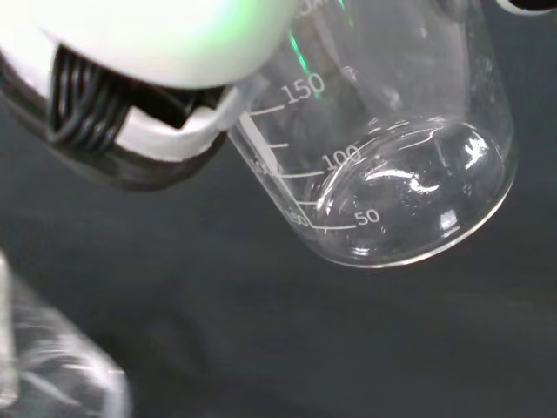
In the real scene, the point at column 433, row 375 and the point at column 336, row 401 are separated by 1.6 inches, point to point.
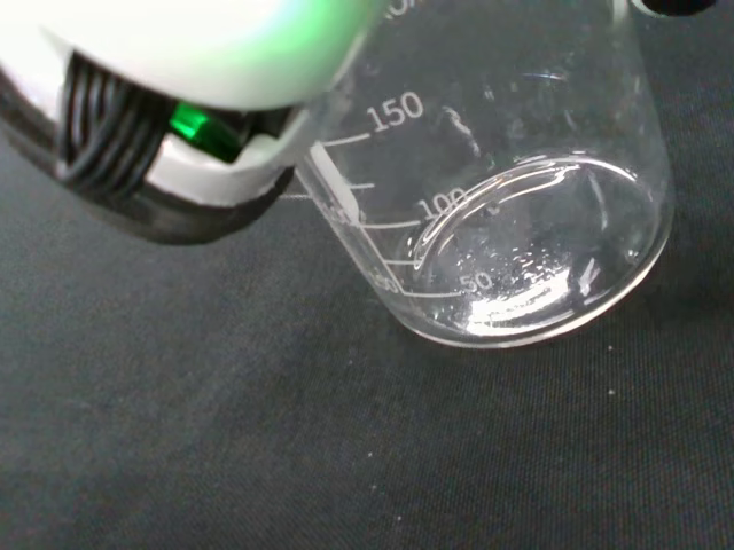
In the real scene, the point at column 399, row 353 and the point at column 491, row 423 are separated by 1.1 inches, point to point.
